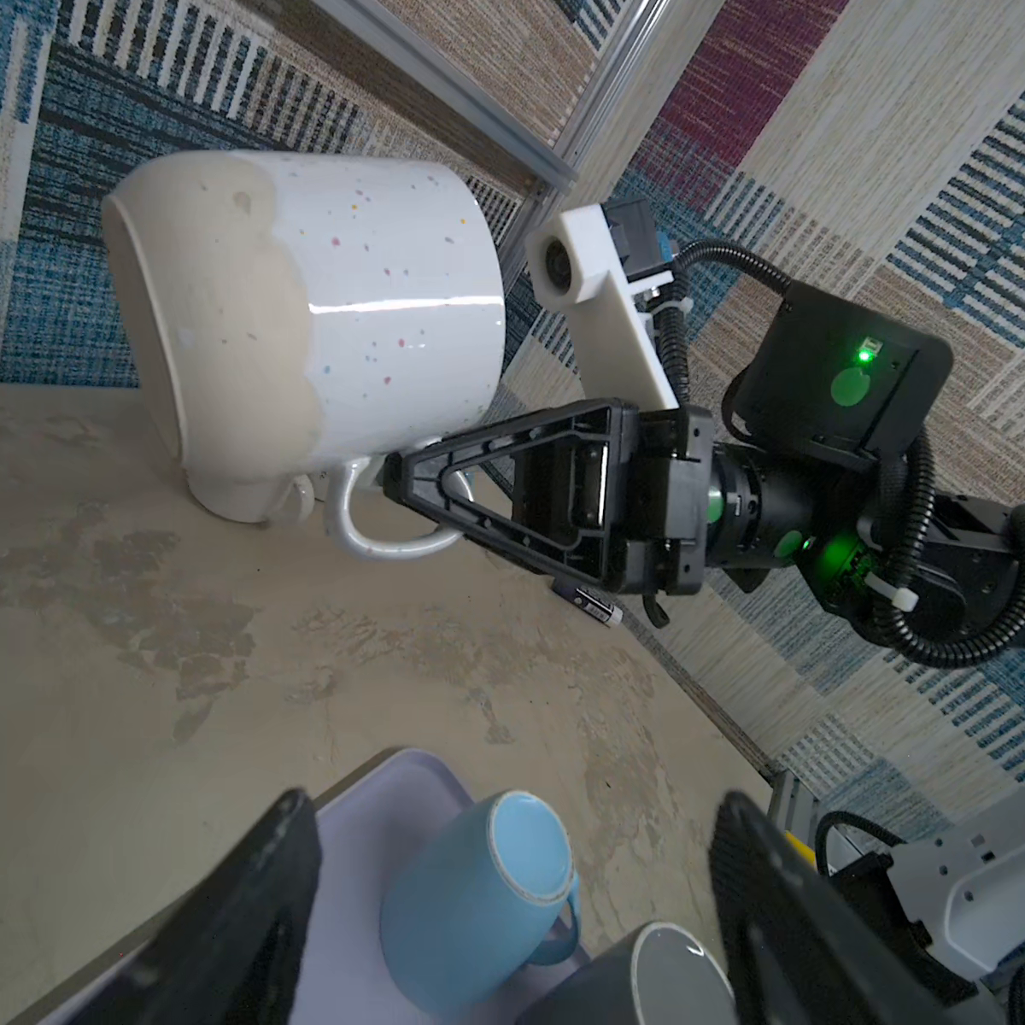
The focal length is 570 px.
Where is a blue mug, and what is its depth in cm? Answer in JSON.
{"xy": [477, 899], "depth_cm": 29.8}
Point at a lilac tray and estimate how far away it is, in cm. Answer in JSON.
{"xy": [391, 813], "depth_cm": 39.7}
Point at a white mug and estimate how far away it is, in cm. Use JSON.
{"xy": [306, 275], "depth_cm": 14.5}
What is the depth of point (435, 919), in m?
0.31
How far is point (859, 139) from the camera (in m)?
0.64
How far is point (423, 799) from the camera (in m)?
0.42
